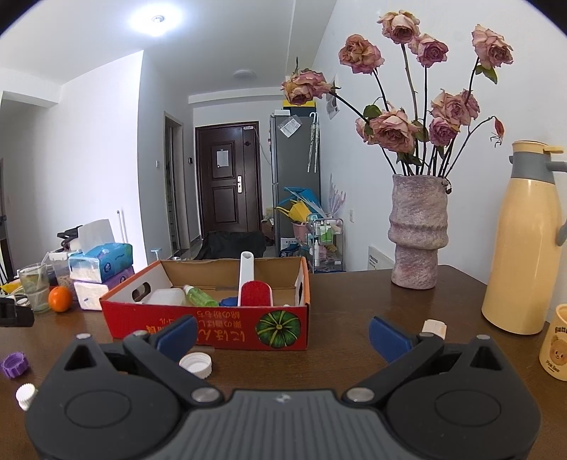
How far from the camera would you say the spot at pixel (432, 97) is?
69.8 centimetres
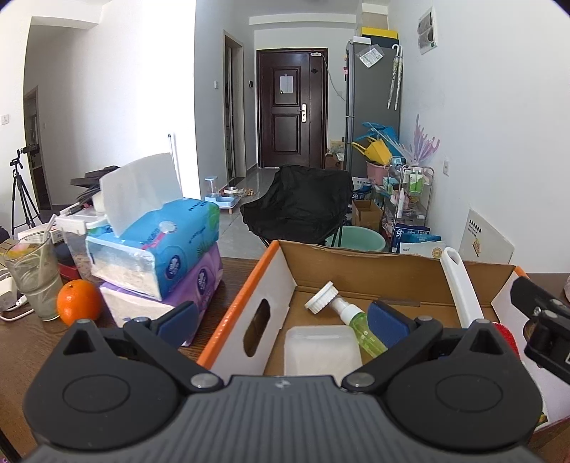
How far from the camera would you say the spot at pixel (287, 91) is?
391.0 centimetres
